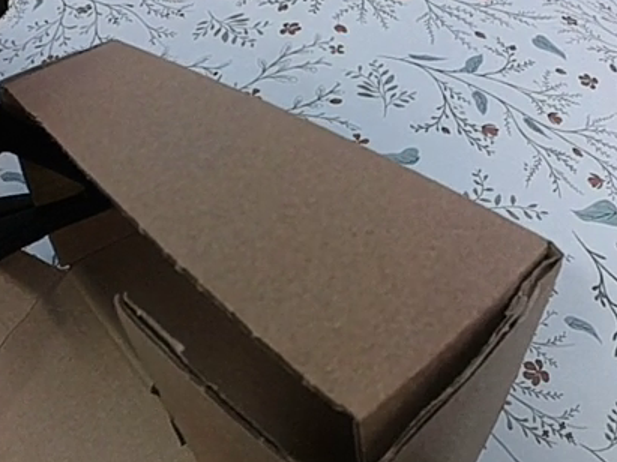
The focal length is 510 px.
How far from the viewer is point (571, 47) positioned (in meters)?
0.363

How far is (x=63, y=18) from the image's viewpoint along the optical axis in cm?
42.1

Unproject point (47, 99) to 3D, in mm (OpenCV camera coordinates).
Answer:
(-79, -40, 137)

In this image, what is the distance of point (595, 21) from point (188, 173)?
435 mm

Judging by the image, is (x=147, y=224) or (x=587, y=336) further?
(x=587, y=336)

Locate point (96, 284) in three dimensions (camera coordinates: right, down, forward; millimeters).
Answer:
(-96, 24, 218)

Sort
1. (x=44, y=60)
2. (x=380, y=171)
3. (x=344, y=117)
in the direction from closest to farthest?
(x=380, y=171)
(x=344, y=117)
(x=44, y=60)

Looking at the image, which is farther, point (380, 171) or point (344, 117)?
point (344, 117)

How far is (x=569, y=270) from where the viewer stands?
0.861 feet

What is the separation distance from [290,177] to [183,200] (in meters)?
0.020

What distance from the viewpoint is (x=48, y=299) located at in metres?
0.218

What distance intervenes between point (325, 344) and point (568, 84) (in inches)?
14.05

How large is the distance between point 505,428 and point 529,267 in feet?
0.593

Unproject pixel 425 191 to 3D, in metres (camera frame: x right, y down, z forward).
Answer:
(0.021, -0.007, 0.090)

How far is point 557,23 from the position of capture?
38.0 centimetres

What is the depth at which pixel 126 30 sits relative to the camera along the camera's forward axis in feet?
1.306

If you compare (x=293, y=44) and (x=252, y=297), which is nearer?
(x=252, y=297)

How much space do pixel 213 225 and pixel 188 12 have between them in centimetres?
37.9

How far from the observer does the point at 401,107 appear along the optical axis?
331 millimetres

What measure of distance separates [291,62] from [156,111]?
258 millimetres

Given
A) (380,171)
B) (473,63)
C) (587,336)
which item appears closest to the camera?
(380,171)

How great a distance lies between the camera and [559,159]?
0.995 feet

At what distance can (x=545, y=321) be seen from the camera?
24.8 centimetres
